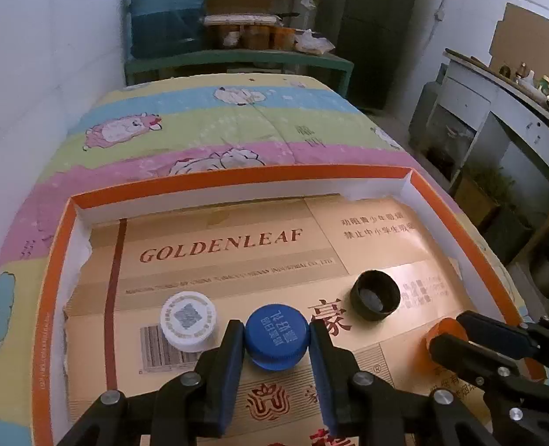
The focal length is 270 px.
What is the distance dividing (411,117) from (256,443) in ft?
7.678

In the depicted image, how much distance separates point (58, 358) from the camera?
96 millimetres

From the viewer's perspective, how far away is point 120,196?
175 millimetres

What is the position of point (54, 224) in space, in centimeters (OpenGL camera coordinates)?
(-19.5, 0.6, -18.0)

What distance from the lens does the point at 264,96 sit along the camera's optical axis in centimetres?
43.2

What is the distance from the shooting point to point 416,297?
0.534 feet

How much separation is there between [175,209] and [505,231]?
1.282 m

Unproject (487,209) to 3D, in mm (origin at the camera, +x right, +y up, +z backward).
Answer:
(965, 97, -949)

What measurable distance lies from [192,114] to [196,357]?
329 millimetres

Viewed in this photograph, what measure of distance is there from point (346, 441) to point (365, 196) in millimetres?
199

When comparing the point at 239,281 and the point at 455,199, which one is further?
the point at 455,199

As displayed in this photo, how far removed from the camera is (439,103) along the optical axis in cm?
113.6

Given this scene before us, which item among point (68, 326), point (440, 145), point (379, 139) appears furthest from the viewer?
point (440, 145)

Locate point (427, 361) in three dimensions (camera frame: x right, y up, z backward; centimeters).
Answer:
(9.5, -8.2, -13.0)

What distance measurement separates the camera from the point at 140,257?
0.163m

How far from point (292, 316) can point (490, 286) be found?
16.4 cm

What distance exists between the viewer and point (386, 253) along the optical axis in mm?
189

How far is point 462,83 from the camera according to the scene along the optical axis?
37.14 inches

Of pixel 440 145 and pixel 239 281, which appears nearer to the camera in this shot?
pixel 239 281

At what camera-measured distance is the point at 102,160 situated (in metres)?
0.255

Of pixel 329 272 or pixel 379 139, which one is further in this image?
pixel 379 139

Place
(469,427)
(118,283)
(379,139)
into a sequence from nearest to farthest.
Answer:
(469,427) → (118,283) → (379,139)

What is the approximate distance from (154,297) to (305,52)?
1010 millimetres
